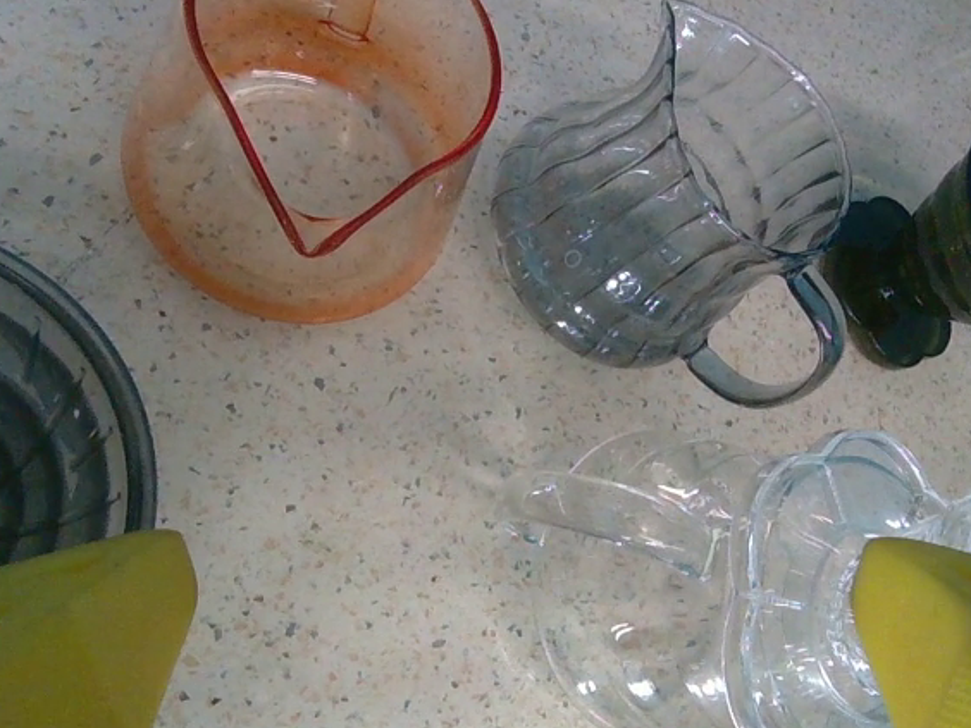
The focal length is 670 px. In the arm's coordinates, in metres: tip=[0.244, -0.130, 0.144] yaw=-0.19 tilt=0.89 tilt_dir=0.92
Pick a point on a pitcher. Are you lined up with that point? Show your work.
Pitcher: pixel (651, 198)
Where the gripper would land, going straight down: (314, 547)
Error right in the picture ≈ 0.072 m
Error up in the picture ≈ 0.099 m
Picture right, in the arm's axes = (cos(yaw), sin(yaw)) = (cos(-0.19), sin(-0.19)) = (0.982, -0.189)
Picture up, in the arm's axes = (-sin(yaw), cos(yaw)) = (0.189, 0.982)
Move = error right · picture right + error up · picture up = 0.072 · (0.982, -0.189) + 0.099 · (0.189, 0.982) = (0.089, 0.084) m
Goal = tip + move = (0.244, -0.130) + (0.089, 0.084) = (0.333, -0.046) m
Distance to move = √(0.089² + 0.084²) = 0.122 m
Lined up (within 0.02 m)? 0.122 ≥ 0.02, so no
